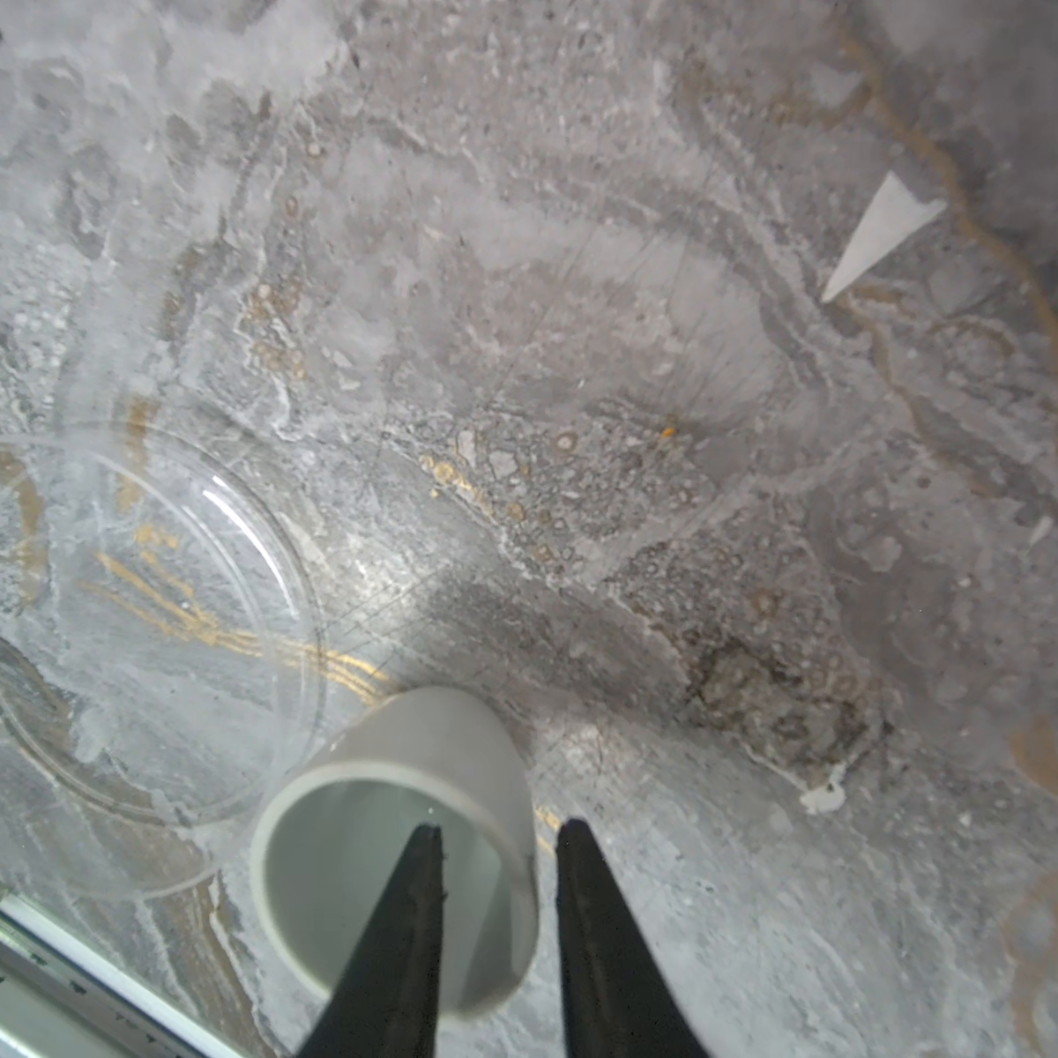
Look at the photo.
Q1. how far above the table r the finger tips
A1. 28mm

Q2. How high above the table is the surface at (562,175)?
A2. 0mm

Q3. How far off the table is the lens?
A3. 107mm

